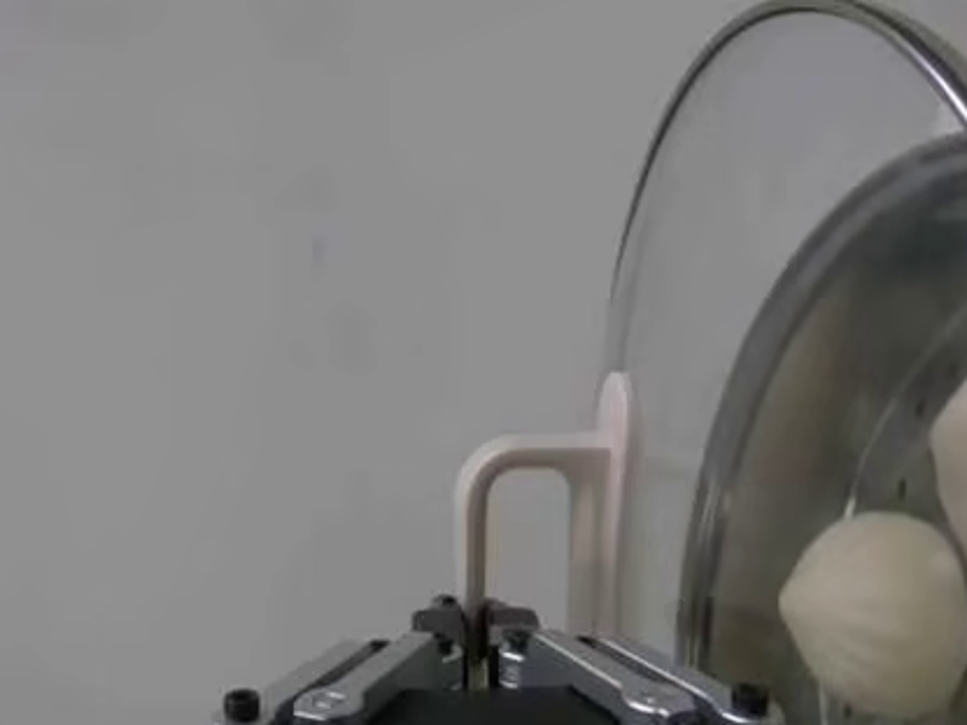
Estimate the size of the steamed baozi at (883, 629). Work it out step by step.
True span ≈ 7.4 cm
Edge pixels: (847, 521), (912, 714)
Apparent span = √((912 − 847)² + (714 − 521)²) = 204 px
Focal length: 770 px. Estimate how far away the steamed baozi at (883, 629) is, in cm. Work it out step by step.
Depth = focal length × true span / apparent span = 770 × 7.4 / 204 = 27.9 cm
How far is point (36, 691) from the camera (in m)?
0.561
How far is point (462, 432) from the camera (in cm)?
54.8
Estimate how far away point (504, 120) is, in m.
0.536
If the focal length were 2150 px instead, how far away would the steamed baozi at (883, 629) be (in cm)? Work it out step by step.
Depth = focal length × true span / apparent span = 2150 × 7.4 / 204 = 78.0 cm
